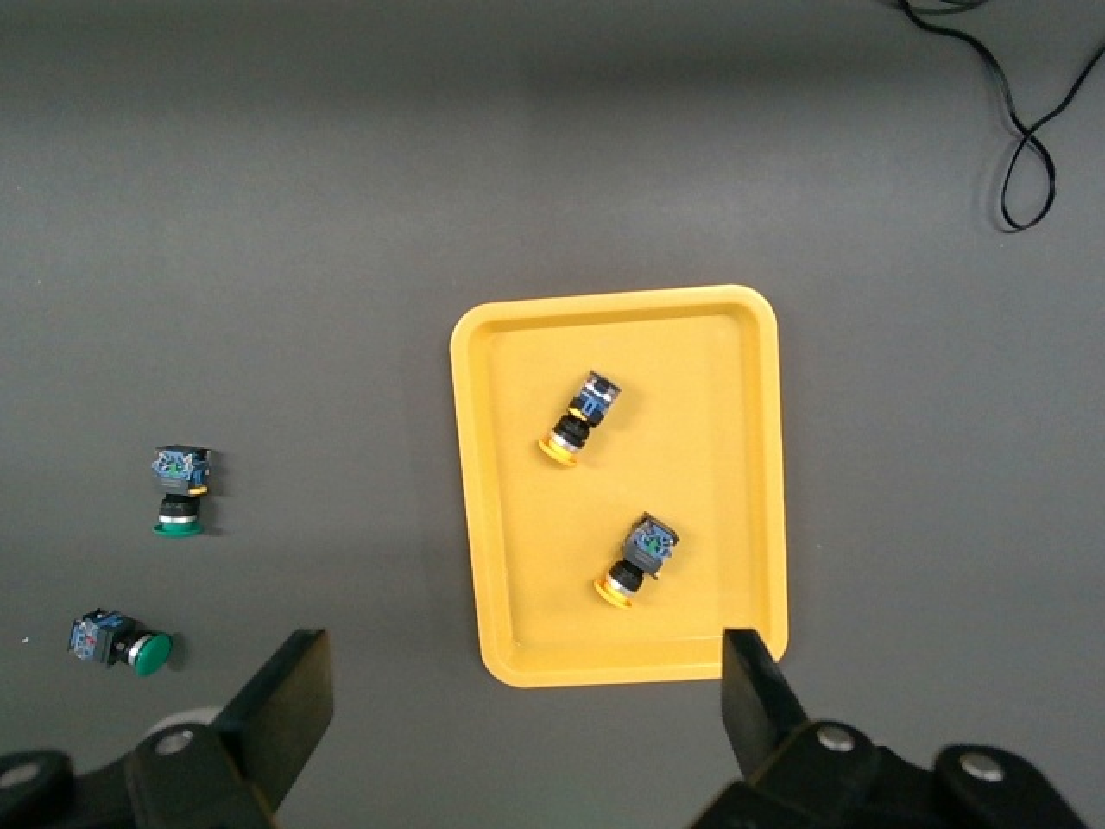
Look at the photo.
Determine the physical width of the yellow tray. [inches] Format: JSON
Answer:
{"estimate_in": 10.5}
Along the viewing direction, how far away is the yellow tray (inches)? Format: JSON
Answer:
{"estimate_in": 22.9}
